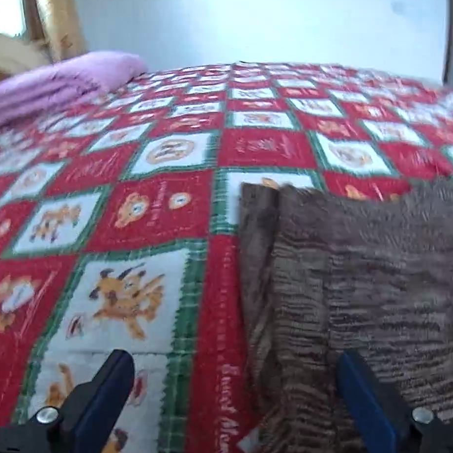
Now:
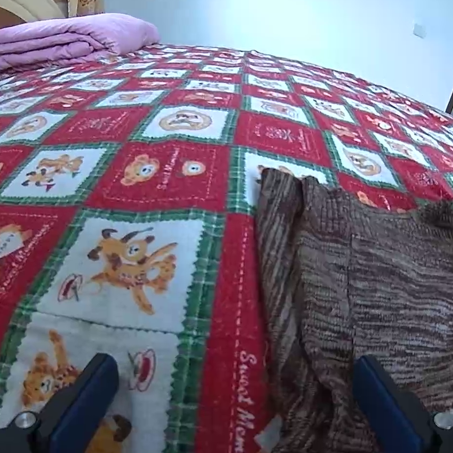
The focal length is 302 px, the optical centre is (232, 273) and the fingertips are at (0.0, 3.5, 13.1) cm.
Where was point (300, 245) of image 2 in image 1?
[274, 256]
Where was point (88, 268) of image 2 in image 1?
[90, 307]
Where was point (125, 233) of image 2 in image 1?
[121, 271]
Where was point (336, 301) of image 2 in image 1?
[310, 307]
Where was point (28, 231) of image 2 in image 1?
[37, 280]
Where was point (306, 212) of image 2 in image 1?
[279, 222]
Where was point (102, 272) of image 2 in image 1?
[101, 309]
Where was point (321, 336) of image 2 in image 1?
[294, 343]
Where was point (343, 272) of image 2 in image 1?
[318, 276]
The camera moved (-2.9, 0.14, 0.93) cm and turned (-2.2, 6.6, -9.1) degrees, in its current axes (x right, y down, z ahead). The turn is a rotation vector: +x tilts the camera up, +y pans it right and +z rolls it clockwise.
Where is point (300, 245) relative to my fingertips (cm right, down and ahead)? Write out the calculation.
Match in image 1: (274, 256)
Lens distortion: small
With the camera's turn undone = (274, 256) rotated by (2.2, -6.6, 9.1) degrees = (242, 249)
Parallax in x = 242 - 300 = -58 px
Pixels from centre = 242 - 232 = 10 px
Depth = (focal length * move right - pixels from centre * move ahead) / parallax = (302 * (-2.9) - 10 * 0.93) / (-58) = (-875.8 - 9.3) / (-58) = -885.1 / (-58) = 15.3 cm
Right of the camera = (x - centre x) * depth / focal length = (300 - 232) * 15.3 / 302 = 3.4 cm
Down from the camera = (y - centre y) * depth / focal length = (245 - 273) * 15.3 / 302 = -1.4 cm
Offset = (right, down, depth) - fingertips = (3.4, -1.4, 15.3) - (0.0, 3.5, 13.1) = (3.4, -4.9, 2.2) cm
Between the fingers? no
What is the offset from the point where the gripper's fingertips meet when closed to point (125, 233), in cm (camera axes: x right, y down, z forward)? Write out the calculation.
Match in image 1: (121, 271)
Lens distortion: small
With the camera's turn undone = (121, 271) rotated by (2.2, -6.6, 9.1) degrees = (82, 238)
Parallax in x = 82 - 125 = -43 px
Pixels from centre = 82 - 232 = -150 px
Depth = (focal length * move right - pixels from centre * move ahead) / parallax = (302 * (-2.9) - (-150) * 0.93) / (-43) = (-875.8 - (-139.5)) / (-43) = -736.3 / (-43) = 17.1 cm
Right of the camera ~ -6.4 cm
Down from the camera ~ -2.4 cm
Offset = (right, down, depth) - fingertips = (-6.4, -2.4, 17.1) - (0.0, 3.5, 13.1) = (-6.4, -5.9, 4.0) cm
Between the fingers? no
